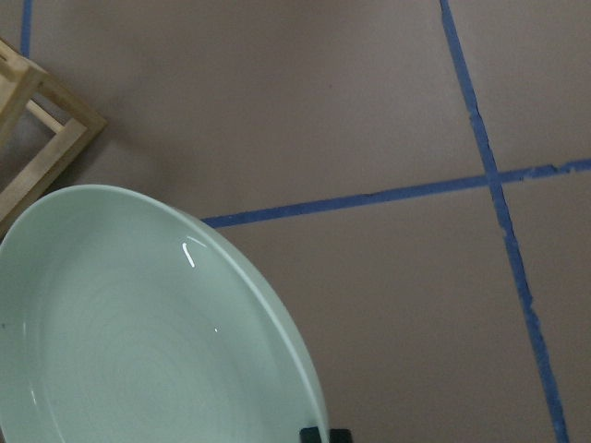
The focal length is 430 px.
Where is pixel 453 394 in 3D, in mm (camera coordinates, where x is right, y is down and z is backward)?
(121, 131, -327)

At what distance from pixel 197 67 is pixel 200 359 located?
1.023ft

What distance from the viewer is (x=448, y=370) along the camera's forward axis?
0.331 meters

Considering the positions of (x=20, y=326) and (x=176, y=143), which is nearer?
(x=20, y=326)

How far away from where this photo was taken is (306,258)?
1.183 ft

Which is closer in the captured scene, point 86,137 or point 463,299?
point 463,299

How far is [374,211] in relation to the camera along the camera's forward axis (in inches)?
14.38

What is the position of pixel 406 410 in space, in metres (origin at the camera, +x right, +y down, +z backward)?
(0.085, 0.143, -0.328)

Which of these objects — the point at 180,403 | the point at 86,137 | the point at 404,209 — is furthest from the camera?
the point at 86,137

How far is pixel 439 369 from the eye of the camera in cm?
33.2

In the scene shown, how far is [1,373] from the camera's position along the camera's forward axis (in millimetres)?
224

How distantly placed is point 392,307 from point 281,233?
0.111 m

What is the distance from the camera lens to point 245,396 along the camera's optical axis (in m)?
0.184

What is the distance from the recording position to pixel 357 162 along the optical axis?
0.377m

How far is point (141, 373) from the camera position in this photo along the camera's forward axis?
206 mm

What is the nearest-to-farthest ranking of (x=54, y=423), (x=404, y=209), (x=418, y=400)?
1. (x=54, y=423)
2. (x=418, y=400)
3. (x=404, y=209)

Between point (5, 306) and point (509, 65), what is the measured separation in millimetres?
429

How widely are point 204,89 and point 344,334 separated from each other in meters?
0.260

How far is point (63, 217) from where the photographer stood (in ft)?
0.663

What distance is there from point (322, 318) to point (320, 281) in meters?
0.031

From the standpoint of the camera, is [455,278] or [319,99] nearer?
[455,278]

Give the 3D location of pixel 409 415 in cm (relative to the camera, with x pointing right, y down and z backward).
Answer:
(8.7, 14.7, -32.6)
